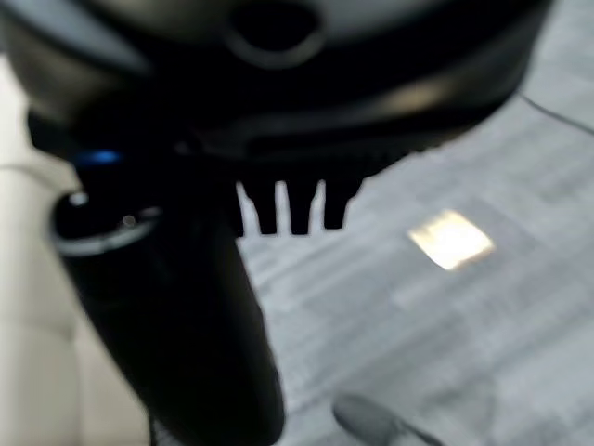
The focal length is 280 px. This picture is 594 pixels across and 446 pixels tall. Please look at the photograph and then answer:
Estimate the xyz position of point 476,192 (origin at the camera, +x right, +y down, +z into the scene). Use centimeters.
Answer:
(46.8, -10.3, 72.8)

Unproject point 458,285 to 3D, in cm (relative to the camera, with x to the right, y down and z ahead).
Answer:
(36.1, 11.8, 62.4)

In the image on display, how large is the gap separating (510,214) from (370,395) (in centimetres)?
53.3

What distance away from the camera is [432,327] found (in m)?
0.59

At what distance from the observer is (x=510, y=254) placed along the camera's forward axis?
24.73 inches

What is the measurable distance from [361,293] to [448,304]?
0.19 meters

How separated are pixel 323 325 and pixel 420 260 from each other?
282 millimetres

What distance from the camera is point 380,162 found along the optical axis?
7.2cm

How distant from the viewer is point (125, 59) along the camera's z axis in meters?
0.04

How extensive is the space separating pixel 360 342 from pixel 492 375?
0.810ft

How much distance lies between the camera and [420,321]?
608 millimetres

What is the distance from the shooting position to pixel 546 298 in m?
0.56

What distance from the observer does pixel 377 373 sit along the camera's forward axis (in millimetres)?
578

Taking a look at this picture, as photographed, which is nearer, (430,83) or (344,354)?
(430,83)

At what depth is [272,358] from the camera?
0.09 meters

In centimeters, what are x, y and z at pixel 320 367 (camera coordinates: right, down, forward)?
(5.4, 29.7, 61.7)

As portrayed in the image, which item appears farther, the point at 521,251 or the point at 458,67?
the point at 521,251

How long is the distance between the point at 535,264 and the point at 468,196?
8.53 inches

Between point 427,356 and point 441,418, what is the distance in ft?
0.35

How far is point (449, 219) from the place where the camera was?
2.331 feet
